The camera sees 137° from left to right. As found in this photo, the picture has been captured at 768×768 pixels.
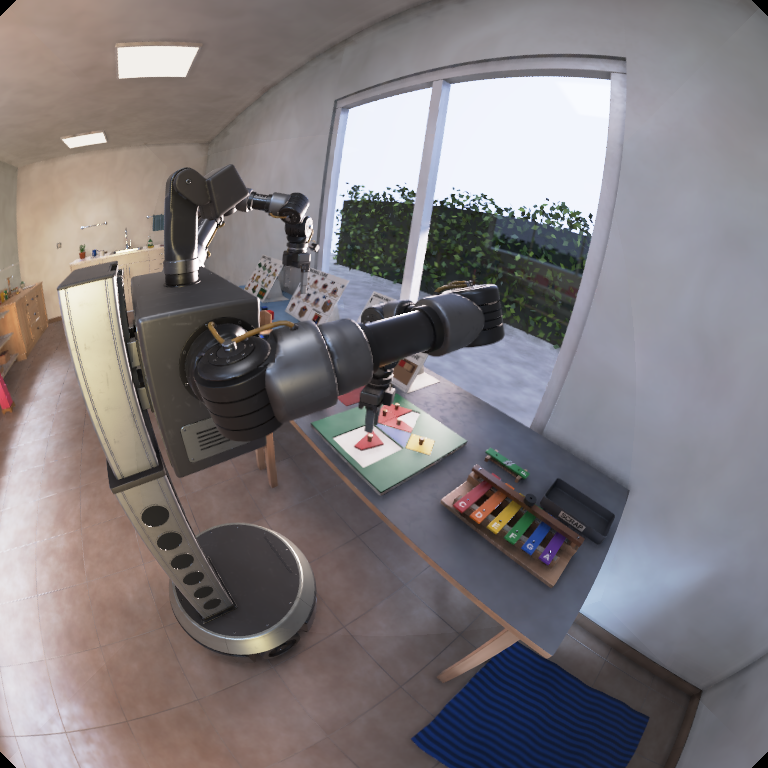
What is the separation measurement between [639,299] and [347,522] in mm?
1510

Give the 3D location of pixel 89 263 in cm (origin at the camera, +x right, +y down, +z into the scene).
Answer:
(-408.2, -167.0, 288.0)

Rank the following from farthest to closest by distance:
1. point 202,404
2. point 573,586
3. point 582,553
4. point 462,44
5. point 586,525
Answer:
point 462,44 > point 586,525 > point 582,553 > point 573,586 > point 202,404

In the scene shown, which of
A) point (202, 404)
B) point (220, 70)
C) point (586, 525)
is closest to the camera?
point (202, 404)

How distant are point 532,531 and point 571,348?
59.8 cm

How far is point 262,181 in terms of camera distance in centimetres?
227.1

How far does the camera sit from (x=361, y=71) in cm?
116.7

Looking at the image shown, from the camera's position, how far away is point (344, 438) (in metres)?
0.874

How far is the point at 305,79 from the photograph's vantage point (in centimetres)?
152.1

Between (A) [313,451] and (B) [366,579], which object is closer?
(B) [366,579]

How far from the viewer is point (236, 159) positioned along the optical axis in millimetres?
2700

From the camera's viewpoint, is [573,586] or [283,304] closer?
[573,586]

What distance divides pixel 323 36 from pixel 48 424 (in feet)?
10.902

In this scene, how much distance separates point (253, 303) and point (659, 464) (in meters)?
1.146

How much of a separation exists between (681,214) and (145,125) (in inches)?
189.97

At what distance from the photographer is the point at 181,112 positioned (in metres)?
2.093

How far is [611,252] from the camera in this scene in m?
0.718

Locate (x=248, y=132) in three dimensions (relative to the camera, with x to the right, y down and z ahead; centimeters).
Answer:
(-138.7, -257.4, 236.4)

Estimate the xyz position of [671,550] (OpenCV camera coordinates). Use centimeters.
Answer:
(99.4, 57.6, 68.0)

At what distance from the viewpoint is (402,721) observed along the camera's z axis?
661 mm

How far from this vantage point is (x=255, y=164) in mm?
2333

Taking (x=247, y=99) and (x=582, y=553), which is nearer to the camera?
(x=582, y=553)

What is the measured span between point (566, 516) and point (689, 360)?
0.567 meters
